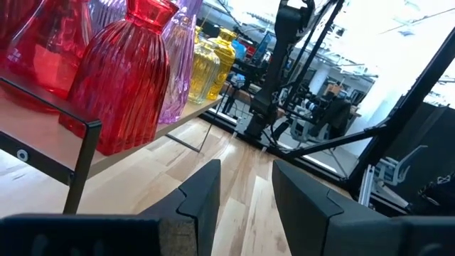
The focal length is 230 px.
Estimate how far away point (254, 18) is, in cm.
401.1
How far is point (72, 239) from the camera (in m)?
0.035
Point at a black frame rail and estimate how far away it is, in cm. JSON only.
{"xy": [72, 177], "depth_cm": 13.4}
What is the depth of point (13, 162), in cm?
30.0
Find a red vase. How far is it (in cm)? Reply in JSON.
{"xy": [117, 91], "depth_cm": 15.5}
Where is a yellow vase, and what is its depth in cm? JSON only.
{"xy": [225, 50], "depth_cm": 40.1}
